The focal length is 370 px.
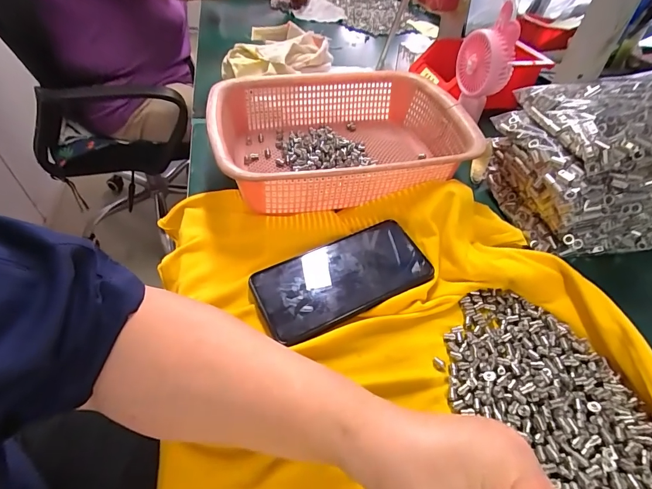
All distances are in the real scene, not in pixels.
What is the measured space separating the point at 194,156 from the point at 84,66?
69.9 centimetres

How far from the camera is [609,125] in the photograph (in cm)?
33.5

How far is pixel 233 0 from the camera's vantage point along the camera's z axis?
93.2 cm

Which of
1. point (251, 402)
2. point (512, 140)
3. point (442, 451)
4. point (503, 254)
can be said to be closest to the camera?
point (442, 451)

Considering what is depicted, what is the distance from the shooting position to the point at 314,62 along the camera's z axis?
0.635 metres

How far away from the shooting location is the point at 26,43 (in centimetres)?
84.5

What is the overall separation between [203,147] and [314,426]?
403 millimetres

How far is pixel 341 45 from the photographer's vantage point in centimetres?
78.8

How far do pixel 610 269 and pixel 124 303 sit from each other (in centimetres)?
52.1

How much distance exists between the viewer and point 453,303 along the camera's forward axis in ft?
1.125

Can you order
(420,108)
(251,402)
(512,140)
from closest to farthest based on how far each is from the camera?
(251,402)
(512,140)
(420,108)

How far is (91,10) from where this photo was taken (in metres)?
0.857

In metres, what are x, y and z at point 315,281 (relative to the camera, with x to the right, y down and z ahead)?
(-0.017, 0.059, 0.585)

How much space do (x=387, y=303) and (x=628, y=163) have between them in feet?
0.797

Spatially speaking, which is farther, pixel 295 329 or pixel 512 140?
pixel 512 140

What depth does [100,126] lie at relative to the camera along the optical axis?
1.003 meters

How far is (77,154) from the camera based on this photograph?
101.8 cm

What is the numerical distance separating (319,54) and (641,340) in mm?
584

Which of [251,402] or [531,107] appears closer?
[251,402]

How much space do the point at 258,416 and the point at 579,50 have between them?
0.459 metres

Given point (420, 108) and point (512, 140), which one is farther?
point (420, 108)

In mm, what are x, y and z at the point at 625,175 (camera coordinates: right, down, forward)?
(266, -62, 330)

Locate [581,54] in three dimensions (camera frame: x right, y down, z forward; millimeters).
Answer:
(266, -197, 386)
